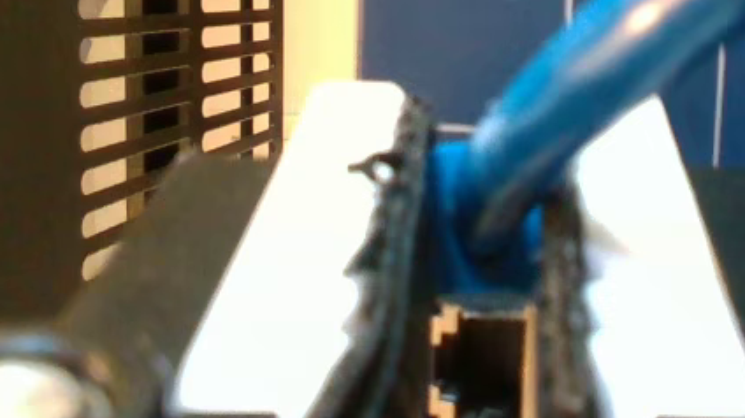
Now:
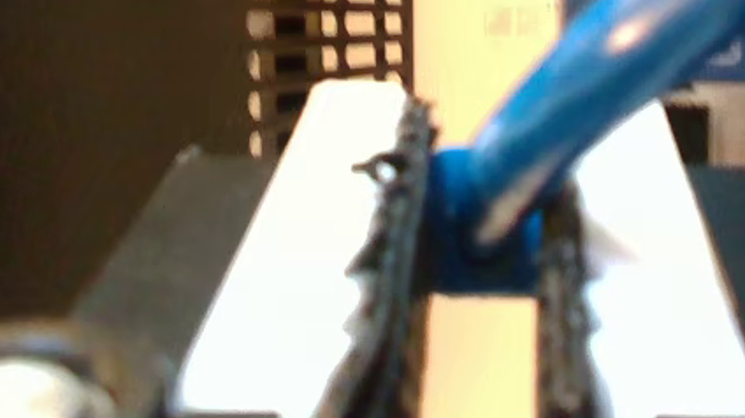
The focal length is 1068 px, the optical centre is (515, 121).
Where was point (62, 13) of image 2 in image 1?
out of view
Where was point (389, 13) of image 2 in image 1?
out of view
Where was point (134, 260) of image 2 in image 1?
on the gripper
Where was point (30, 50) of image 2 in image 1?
out of view
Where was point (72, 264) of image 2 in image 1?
out of view
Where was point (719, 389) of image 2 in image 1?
on the gripper
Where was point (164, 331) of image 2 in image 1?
on the gripper
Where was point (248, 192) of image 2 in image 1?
on the gripper
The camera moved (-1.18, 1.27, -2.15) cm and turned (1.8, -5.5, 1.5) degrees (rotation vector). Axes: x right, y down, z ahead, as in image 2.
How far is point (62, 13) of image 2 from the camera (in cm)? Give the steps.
In image 1: out of view, so can't triangulate
Depth ≈ 29.1 cm
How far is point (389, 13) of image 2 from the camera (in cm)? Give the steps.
In image 1: out of view, so can't triangulate
Depth ≈ 58.1 cm
